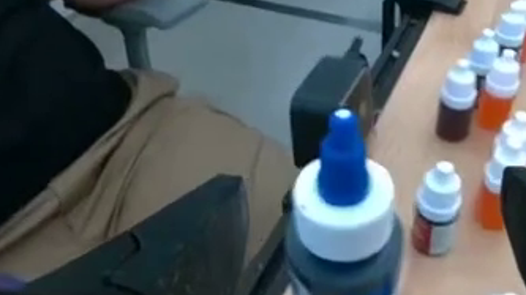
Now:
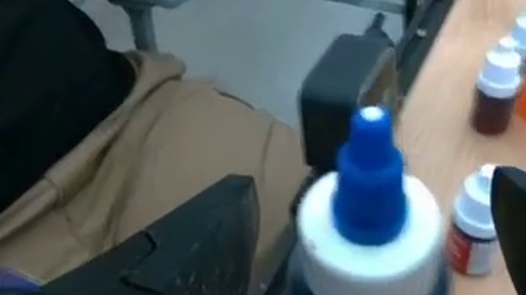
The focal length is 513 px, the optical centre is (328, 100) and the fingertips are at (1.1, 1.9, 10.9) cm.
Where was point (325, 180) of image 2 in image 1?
[310, 165]
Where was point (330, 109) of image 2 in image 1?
[315, 118]
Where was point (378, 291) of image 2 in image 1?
[350, 237]
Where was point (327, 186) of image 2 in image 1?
[312, 168]
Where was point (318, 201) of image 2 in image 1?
[305, 177]
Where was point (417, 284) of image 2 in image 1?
[378, 233]
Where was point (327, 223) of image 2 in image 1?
[313, 191]
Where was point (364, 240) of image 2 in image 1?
[340, 202]
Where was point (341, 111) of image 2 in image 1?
[323, 116]
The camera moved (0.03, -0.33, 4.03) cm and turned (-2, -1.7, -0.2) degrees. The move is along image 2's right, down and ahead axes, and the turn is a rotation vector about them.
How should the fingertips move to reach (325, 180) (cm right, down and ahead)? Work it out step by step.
Match in image 1: (310, 165)
Lens distortion: small
Without the rotation = (310, 165) rotated by (2, 1.7, 0.2) degrees = (325, 147)
Shift in y = 147 - 180 = -33 px
Pixels from centre = 147 - 100 = 47 px
Depth = (focal length · move down - pixels from centre · move ahead) / shift = (513 · (-0.33) - 47 · 4.03) / (-33) = (-169.29 - 189.41) / (-33) = -358.7 / (-33) = 10.9 cm
Right of the camera = (x - centre x) · depth / focal length = (325 - 328) · 10.9 / 513 = -0.1 cm
Down from the camera = (y - centre y) · depth / focal length = (180 - 100) · 10.9 / 513 = 1.7 cm
From the fingertips = (right, down, depth) - fingertips = (-0.1, 1.7, 10.9) - (1.1, 1.9, 10.9) = (-1.2, -0.2, 0.0) cm
Would the fingertips close on that exact spot? yes
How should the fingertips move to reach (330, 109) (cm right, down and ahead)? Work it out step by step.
Match in image 1: (315, 118)
Lens distortion: small
Without the rotation = (315, 118) rotated by (2, 1.7, 0.2) degrees = (330, 100)
Shift in y = 100 - 109 = -9 px, too small to triangulate
Estimated depth ≈ 19.4 cm
Right of the camera = (x - centre x) · depth / focal length = (330 - 328) · 19.4 / 513 = 0.1 cm
Down from the camera = (y - centre y) · depth / focal length = (109 - 100) · 19.4 / 513 = 0.3 cm
From the fingertips = (right, down, depth) - fingertips = (0.1, 0.3, 19.4) - (1.1, 1.9, 10.9) = (-1.0, -1.6, 8.5) cm
Would the fingertips close on that exact spot? no
